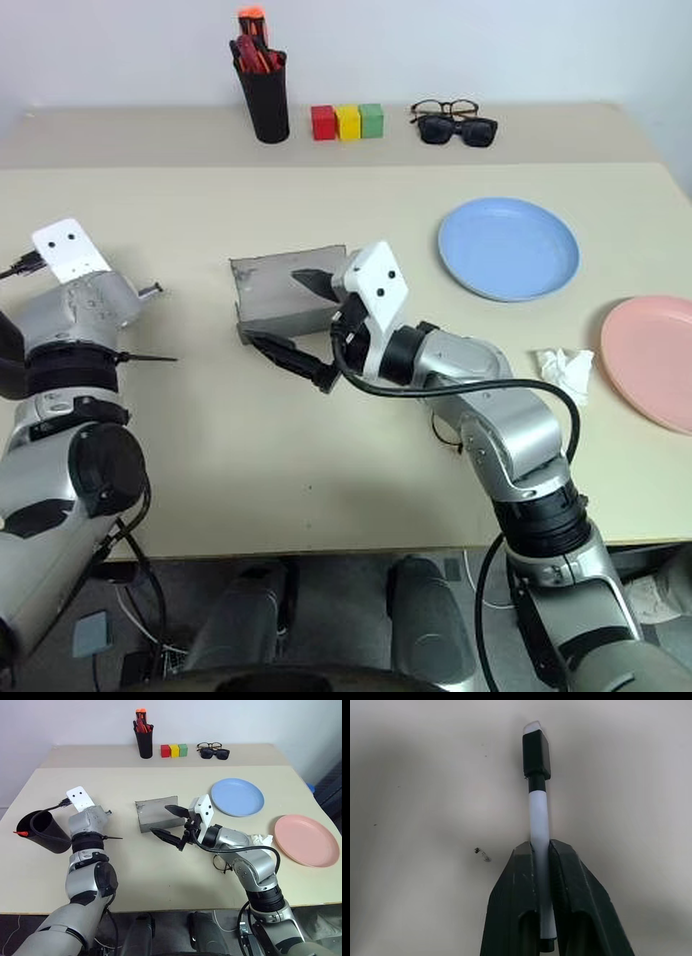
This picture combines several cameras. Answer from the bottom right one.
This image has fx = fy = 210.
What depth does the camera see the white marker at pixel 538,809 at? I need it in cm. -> 9.9
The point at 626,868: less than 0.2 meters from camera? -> Yes
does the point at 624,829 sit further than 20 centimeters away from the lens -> No
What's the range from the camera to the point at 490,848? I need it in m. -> 0.110
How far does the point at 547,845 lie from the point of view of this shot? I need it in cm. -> 9.4
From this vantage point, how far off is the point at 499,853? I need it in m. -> 0.108
